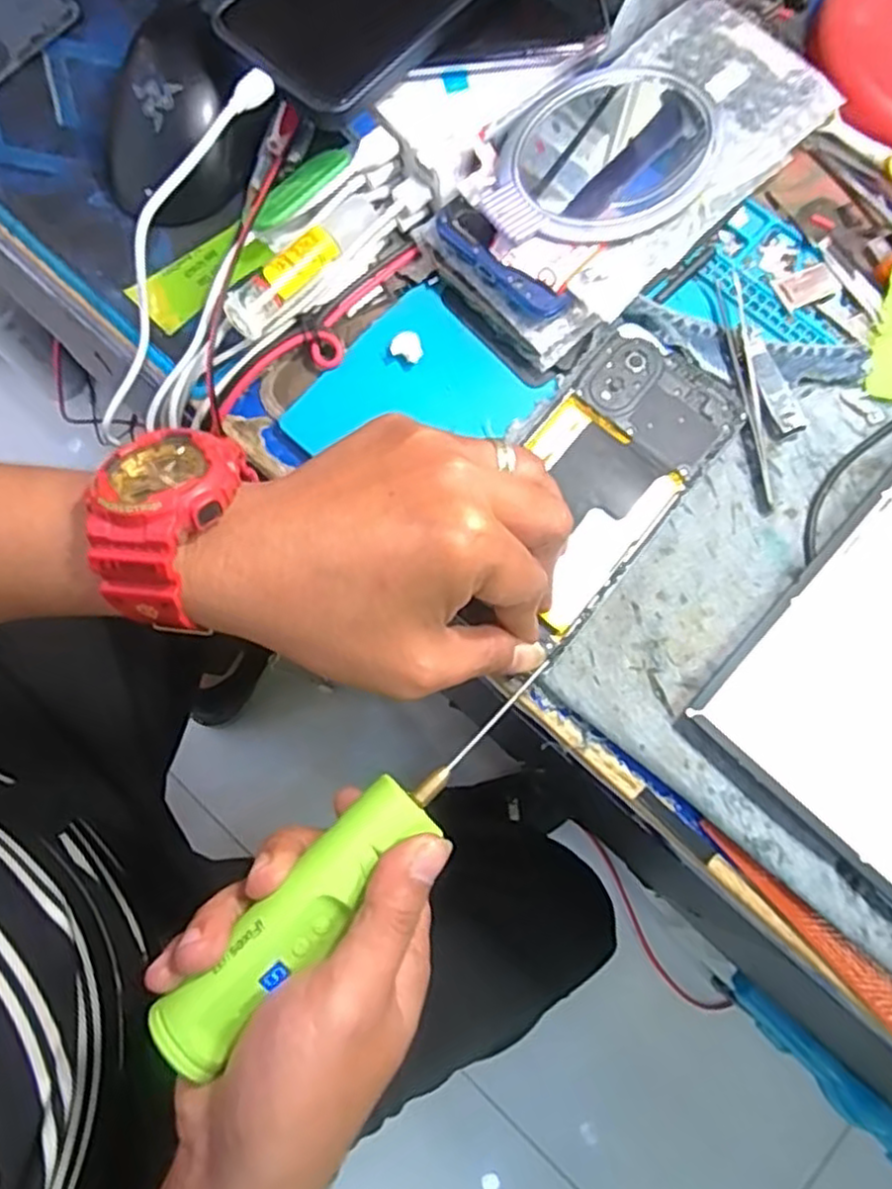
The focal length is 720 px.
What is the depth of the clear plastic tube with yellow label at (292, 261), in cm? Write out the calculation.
Edge pixels: (233, 328), (367, 197)
Real size parallel to the image plane ≈ 8.6 cm
Size in pixels = √((367 - 233)² + (328 - 197)²) = 187 px
Distance from the camera = focal length × real size / size in pixels = 720 × 8.6 / 187 = 33.1 cm
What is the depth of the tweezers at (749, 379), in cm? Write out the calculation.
Edge pixels: (732, 282), (772, 512)
Real size parallel to the image plane ≈ 11.1 cm
Size in pixels = √((772 - 732)² + (512 - 282)²) = 233 px
Distance from the camera = focal length × real size / size in pixels = 720 × 11.1 / 233 = 34.3 cm
